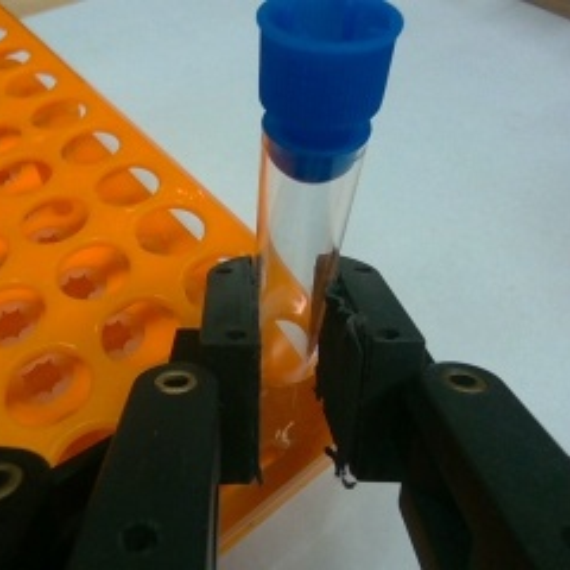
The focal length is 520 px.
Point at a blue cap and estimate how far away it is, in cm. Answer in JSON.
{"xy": [328, 62], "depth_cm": 4.7}
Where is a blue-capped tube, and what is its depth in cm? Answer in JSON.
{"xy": [300, 219], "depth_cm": 6.5}
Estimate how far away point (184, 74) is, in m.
0.276
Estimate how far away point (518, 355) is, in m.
0.169
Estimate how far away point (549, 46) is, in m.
0.301
